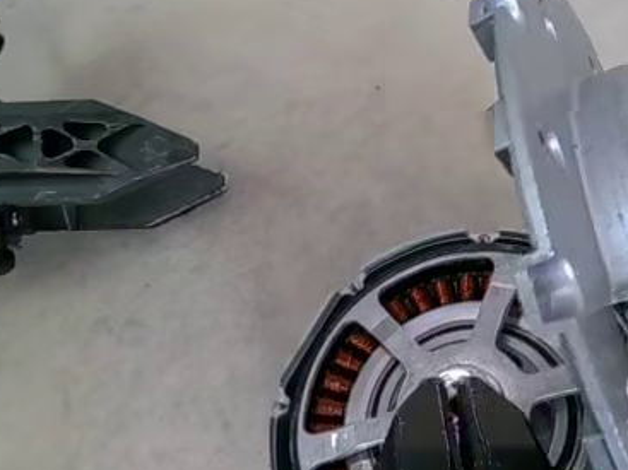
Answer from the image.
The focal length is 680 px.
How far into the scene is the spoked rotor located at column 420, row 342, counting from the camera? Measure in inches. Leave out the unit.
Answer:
4.7
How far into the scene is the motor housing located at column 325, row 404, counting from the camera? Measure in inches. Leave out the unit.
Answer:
4.7
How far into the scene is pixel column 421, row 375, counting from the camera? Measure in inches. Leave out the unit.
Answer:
4.5
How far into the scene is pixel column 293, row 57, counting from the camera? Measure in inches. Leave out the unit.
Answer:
9.5
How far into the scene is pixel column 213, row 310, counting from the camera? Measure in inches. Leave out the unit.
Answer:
7.9
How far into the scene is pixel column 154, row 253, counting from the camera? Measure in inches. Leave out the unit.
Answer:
8.7
